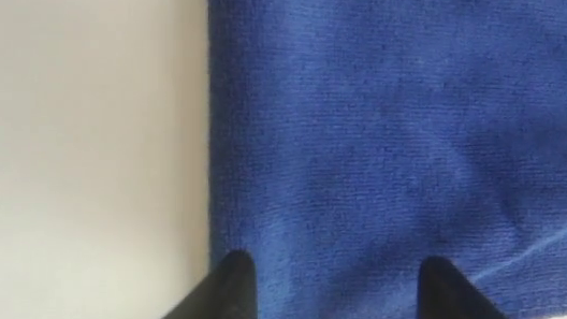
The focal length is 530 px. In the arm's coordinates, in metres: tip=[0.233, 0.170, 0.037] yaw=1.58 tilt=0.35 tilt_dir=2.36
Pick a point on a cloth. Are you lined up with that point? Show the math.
Cloth: pixel (425, 113)
Spot straight below the gripper: (312, 261)
Gap right in the picture ≈ 0.032 m
Gap up in the picture ≈ 0.040 m
Picture right, in the arm's axes = (cos(yaw), sin(yaw)) = (cos(1.58), sin(1.58)) = (-0.009, 1.000)
Picture up, in the arm's axes = (-sin(yaw), cos(yaw)) = (-1.000, -0.009)
Move = gap right × picture right + gap up × picture up = 0.032 × (-0.009, 1.000) + 0.040 × (-1.000, -0.009) = (-0.040, 0.032) m
Target = tip + move = (0.233, 0.170) + (-0.040, 0.032) = (0.193, 0.202) m
Distance to move = √((-0.040)² + 0.032²) = 0.051 m
Lined up (within 0.02 m)? 0.051 ≥ 0.02, so no
